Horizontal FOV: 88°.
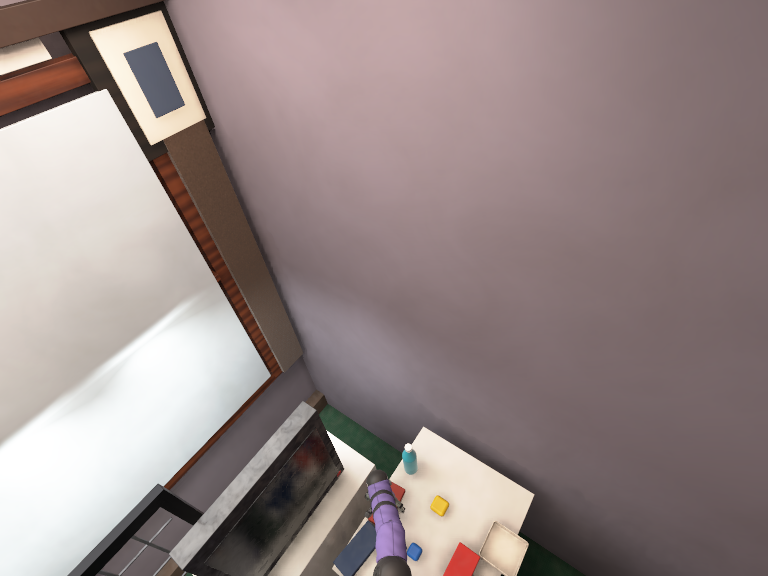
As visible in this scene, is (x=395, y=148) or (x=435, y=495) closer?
(x=395, y=148)

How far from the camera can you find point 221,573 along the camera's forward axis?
1107mm

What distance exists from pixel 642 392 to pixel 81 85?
1583 mm

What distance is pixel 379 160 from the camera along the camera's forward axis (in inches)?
38.30

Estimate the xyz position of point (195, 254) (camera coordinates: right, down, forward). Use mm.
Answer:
(-678, -120, 1424)

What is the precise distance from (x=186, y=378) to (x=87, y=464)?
1.337 feet

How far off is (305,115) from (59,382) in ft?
3.566

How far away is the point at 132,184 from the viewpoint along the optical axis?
1.164 m

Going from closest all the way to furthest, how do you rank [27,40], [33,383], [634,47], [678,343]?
1. [634,47]
2. [678,343]
3. [27,40]
4. [33,383]

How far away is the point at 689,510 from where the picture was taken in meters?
1.142

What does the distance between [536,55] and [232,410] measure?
6.132ft

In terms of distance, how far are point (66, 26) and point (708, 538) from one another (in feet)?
7.128

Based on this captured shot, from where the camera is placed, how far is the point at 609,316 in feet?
2.850

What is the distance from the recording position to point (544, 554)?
2030 millimetres

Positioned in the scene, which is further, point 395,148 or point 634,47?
point 395,148

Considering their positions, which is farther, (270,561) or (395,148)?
(270,561)

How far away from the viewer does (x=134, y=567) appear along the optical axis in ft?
6.167

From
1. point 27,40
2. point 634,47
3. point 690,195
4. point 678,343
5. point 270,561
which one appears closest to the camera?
point 634,47

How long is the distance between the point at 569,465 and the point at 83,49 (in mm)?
1867

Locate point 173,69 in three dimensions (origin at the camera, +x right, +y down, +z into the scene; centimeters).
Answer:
(-60.4, -62.7, 113.7)

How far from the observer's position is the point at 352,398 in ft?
7.639

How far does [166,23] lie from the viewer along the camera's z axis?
1.080 metres

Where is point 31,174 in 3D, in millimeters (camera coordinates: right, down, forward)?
(-862, -277, 968)
